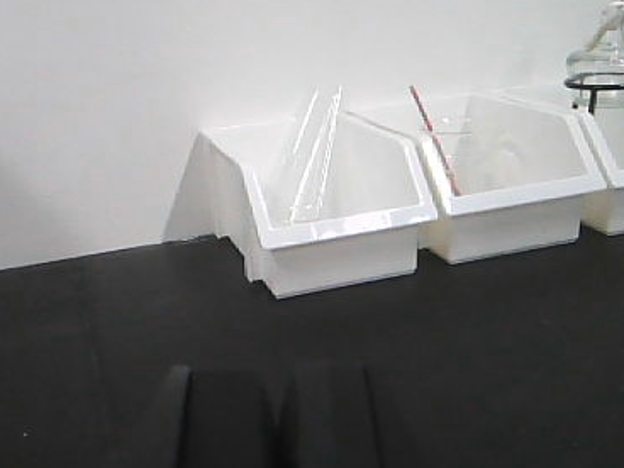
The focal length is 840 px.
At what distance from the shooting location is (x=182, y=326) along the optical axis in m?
0.651

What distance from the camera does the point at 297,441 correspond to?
0.313ft

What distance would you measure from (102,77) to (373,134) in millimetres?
267

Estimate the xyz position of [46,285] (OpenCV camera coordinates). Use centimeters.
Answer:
(-24.3, 4.7, 75.9)

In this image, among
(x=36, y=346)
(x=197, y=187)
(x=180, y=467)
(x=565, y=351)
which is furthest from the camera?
(x=197, y=187)

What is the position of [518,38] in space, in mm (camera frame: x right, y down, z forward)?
(226, -215, 927)

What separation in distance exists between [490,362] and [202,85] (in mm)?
420

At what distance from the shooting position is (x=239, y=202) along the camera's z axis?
727mm

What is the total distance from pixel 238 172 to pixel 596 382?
326mm

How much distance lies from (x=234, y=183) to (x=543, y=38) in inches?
16.66

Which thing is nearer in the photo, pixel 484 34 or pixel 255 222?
pixel 255 222

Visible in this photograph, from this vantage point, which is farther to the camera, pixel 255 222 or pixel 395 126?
pixel 395 126

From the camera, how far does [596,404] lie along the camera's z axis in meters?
0.506

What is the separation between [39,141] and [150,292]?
0.198 metres

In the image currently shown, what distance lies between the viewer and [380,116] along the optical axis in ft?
2.907

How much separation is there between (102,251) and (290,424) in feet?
2.529

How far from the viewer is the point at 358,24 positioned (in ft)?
2.833

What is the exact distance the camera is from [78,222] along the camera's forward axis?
82.7 cm

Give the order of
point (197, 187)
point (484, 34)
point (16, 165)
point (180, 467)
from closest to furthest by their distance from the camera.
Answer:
1. point (180, 467)
2. point (16, 165)
3. point (197, 187)
4. point (484, 34)

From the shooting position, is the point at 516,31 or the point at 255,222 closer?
the point at 255,222

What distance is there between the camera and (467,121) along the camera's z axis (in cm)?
91.2

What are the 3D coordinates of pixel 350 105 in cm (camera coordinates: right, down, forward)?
(4.1, -13.6, 88.7)

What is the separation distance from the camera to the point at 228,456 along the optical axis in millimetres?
95
